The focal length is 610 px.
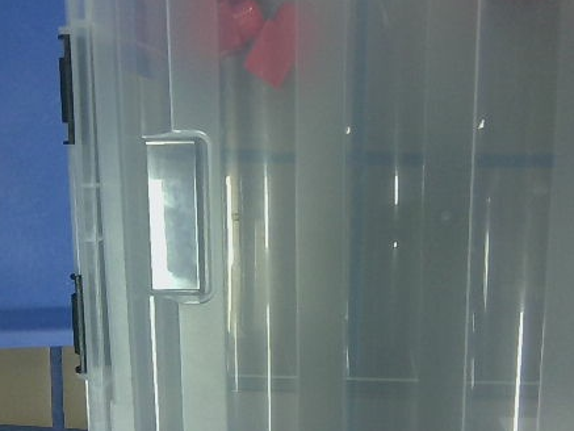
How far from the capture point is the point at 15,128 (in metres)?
0.47

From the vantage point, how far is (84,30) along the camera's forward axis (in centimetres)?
27.0

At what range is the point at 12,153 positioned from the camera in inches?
18.50

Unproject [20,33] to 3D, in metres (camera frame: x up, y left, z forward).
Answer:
(0.137, 0.201, 0.457)

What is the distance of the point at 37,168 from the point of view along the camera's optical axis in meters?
0.47

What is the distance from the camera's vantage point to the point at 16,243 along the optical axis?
47.9 cm

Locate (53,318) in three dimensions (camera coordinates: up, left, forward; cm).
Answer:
(-8.2, 18.6, 47.6)

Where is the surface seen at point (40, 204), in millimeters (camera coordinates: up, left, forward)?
(9, 194, 474)

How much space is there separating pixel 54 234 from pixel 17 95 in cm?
11.0

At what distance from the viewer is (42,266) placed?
0.48m

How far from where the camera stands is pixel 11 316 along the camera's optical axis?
18.93 inches

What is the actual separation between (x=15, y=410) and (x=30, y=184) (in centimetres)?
19.2

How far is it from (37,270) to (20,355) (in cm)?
7.5

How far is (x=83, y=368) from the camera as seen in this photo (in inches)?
10.98

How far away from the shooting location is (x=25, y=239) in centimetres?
47.8
